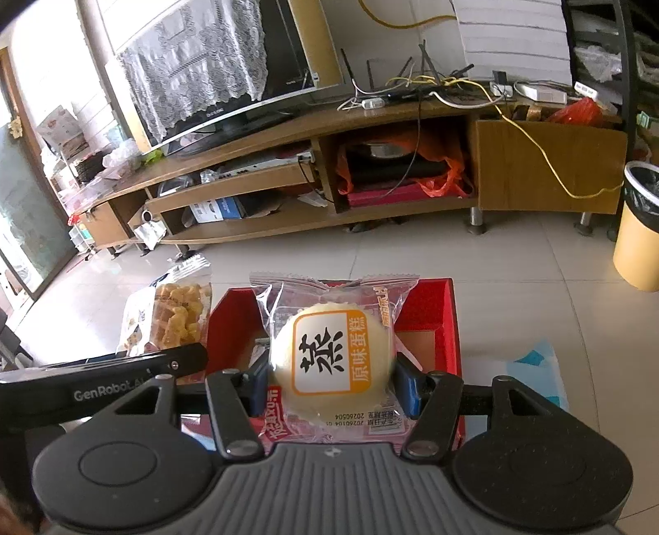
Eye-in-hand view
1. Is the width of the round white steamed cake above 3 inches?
no
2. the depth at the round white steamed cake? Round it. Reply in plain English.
Depth: 4 inches.
